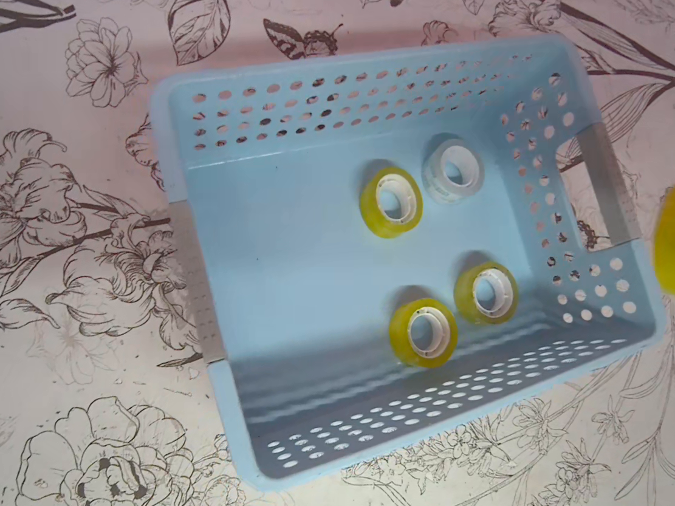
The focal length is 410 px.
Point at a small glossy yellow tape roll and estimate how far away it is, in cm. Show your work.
Location: (394, 178)
Edges: (373, 177), (409, 230)
Apparent size = sqrt((409 - 373)^2 + (230 - 177)^2) = 64 px
True size: about 4.6 cm
Depth = focal length * true size / apparent size = 410 * 4.6 / 64 = 29.5 cm
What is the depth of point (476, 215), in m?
0.34
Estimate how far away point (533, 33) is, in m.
0.38
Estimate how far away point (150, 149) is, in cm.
29.4
